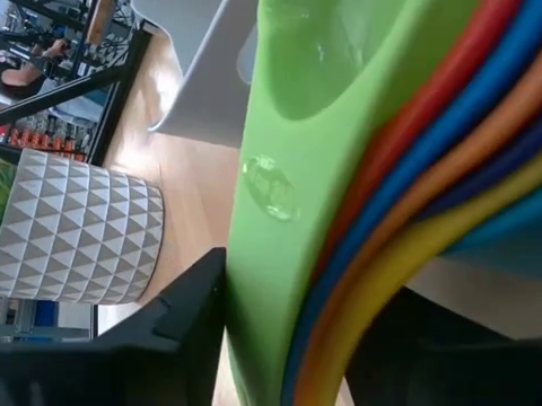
**Tell me the distance from the camera to the green handle at pixel (274, 191). (in cm) Just the number.**
7.6

**Depth to pixel (117, 183), please. (in cm) Just the number.**
32.7

**Does pixel (439, 220) or pixel (26, 243) sit farther from the camera?**
pixel (26, 243)

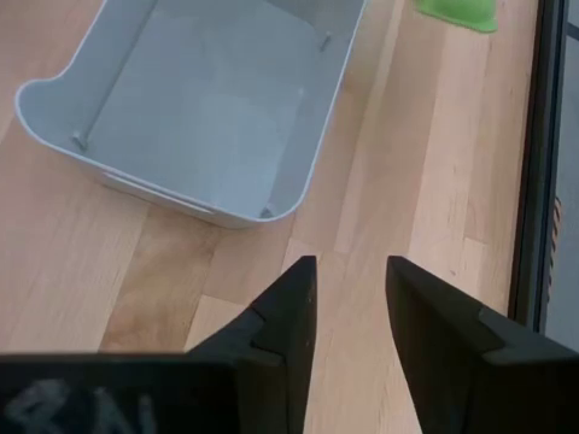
**Tell me the distance from the camera to the pale grey-blue translucent plastic basket at pixel (72, 109). (in cm) Just the number.**
23.1

**Depth to pixel (276, 397), please. (in cm) Just the number.**
5.8

**Does pixel (433, 391) or pixel (79, 125) sit farther from the camera?**
pixel (79, 125)

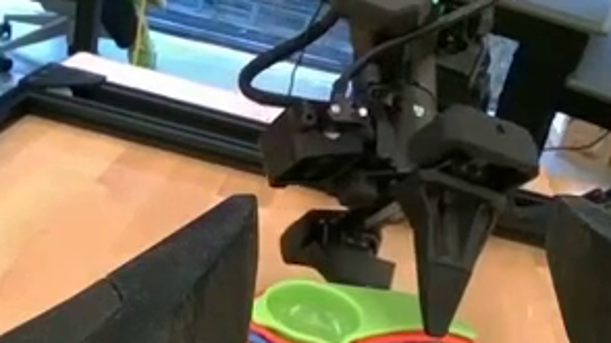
**Tell me the distance from the camera to pixel (445, 312). (in cm) Just the number.**
35.8

**Depth to pixel (75, 138), please. (in cm) Just the number.**
60.7

**Does pixel (104, 335) or pixel (321, 221) sit farther from the camera?**
pixel (321, 221)

